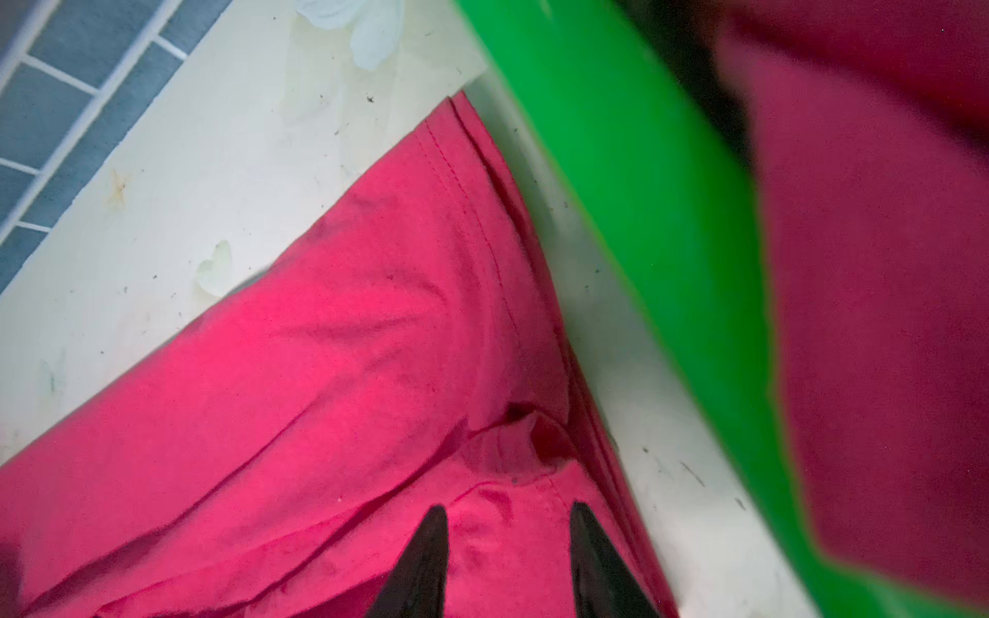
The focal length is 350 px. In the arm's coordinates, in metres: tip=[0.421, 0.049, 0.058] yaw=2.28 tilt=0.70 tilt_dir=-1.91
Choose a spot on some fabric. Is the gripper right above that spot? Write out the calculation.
Fabric: at (376, 387)
Going straight down, the gripper lands at: (531, 483)
Gap right in the image ≈ -0.070 m
Gap up in the image ≈ 0.029 m
Image right, in the arm's axes = (cos(yaw), sin(yaw)) = (cos(2.28), sin(2.28)) = (-0.651, 0.759)
Image up, in the arm's axes = (-sin(yaw), cos(yaw)) = (-0.759, -0.651)
Move = gap right · image right + gap up · image up = -0.070 · (-0.651, 0.759) + 0.029 · (-0.759, -0.651) = (0.024, -0.072) m
Goal = tip + move = (0.421, 0.049) + (0.024, -0.072) = (0.445, -0.023) m
Length of the move = √(0.024² + (-0.072)²) = 0.076 m
Lined up (within 0.02 m)? 0.076 ≥ 0.02, so no
